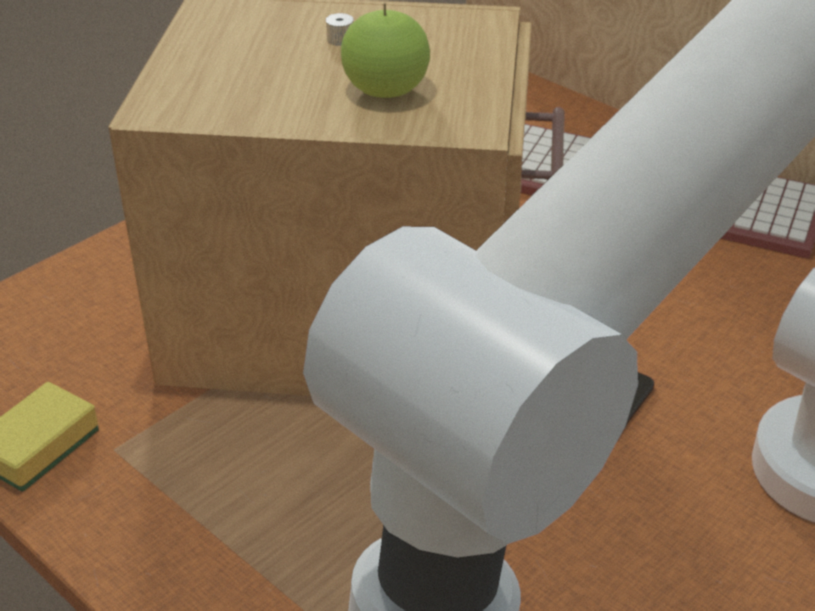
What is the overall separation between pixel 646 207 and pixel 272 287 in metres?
0.550

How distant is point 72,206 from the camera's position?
2602 mm

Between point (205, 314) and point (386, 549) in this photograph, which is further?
point (205, 314)

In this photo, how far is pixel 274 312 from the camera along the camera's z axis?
1.051 metres

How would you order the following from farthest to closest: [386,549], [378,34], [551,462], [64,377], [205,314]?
[64,377], [205,314], [378,34], [386,549], [551,462]

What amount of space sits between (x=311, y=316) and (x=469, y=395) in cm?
58.4

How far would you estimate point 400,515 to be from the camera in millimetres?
539

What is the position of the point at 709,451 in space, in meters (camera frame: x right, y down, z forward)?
(0.262, 0.126, 1.051)

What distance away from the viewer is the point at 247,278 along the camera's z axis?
1031 millimetres

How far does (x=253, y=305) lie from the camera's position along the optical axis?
3.439ft

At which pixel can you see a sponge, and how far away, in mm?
(42, 434), 1027 mm

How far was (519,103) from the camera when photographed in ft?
3.289

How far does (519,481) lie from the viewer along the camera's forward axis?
0.491 m

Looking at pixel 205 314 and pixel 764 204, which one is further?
pixel 764 204

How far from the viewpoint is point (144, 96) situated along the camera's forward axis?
995 millimetres

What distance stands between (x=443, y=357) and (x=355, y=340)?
0.045m

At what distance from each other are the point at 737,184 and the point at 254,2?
0.694 metres

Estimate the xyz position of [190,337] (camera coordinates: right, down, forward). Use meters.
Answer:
(-0.193, 0.028, 1.079)
